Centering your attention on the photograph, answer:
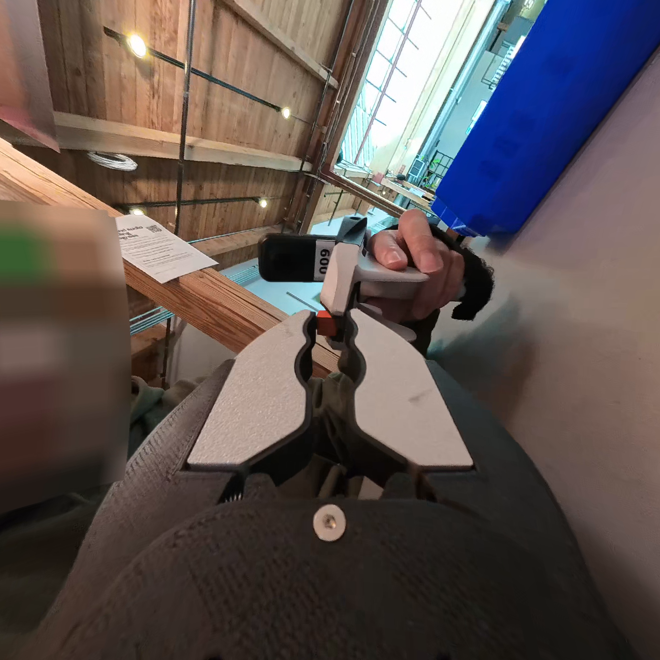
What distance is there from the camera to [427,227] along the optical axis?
183 millimetres

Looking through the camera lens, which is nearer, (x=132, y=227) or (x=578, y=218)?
(x=578, y=218)

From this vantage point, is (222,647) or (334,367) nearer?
(222,647)

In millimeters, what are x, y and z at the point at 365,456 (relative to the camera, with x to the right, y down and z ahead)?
(9, 33, 72)

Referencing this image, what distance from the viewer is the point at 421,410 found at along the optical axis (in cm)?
7.6

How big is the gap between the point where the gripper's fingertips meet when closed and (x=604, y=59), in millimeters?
354

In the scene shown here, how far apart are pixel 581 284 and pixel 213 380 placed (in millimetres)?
196

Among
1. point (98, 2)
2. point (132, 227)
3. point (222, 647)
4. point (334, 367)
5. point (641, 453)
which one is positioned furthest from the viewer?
point (98, 2)

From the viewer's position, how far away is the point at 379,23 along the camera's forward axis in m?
4.01

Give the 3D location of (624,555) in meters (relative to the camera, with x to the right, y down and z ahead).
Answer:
(0.079, 0.061, 0.075)

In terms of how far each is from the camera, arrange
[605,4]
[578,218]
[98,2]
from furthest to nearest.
[98,2] → [605,4] → [578,218]

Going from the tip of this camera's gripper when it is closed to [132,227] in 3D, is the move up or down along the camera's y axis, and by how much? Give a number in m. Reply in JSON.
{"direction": "up", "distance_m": 0.410}

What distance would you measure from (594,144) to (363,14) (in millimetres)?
5800

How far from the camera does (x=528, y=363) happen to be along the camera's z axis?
0.16 m

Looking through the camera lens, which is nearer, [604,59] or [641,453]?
[641,453]

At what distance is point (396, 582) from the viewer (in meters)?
0.04

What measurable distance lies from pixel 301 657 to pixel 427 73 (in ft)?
22.73

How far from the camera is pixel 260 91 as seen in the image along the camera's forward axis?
344.2cm

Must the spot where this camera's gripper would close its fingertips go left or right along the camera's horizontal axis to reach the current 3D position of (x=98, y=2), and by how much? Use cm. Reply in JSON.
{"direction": "left", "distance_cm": 155.1}

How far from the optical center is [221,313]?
99.6 cm

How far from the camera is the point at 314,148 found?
16.214 feet

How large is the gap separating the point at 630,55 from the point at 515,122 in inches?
3.69

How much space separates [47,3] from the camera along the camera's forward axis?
167.7 centimetres

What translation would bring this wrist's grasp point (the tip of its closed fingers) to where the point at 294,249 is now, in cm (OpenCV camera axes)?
(-3.4, -6.6, 11.2)

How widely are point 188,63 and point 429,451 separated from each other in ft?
10.22

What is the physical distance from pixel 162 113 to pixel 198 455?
359.9 centimetres

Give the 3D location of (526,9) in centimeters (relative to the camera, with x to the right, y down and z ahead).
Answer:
(291.6, -474.4, 410.2)
